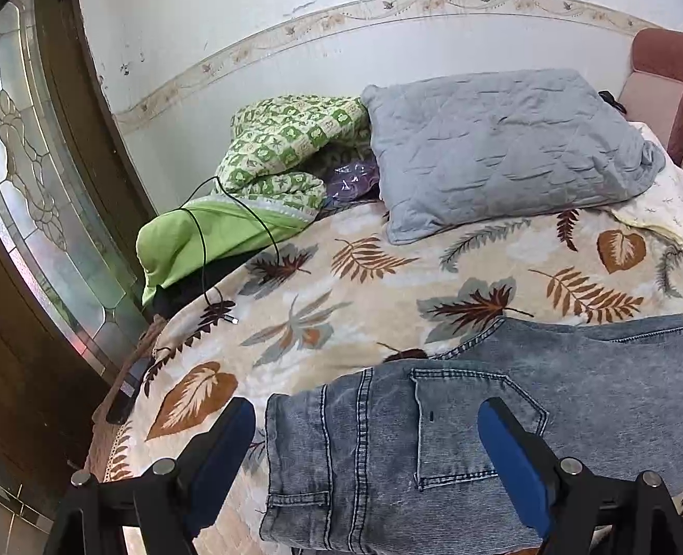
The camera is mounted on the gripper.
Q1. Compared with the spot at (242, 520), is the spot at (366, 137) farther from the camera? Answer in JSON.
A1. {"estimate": true}

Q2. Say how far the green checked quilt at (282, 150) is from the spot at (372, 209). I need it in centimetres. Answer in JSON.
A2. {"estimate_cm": 24}

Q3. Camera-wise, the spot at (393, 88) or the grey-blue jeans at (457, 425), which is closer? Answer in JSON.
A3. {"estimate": "grey-blue jeans at (457, 425)"}

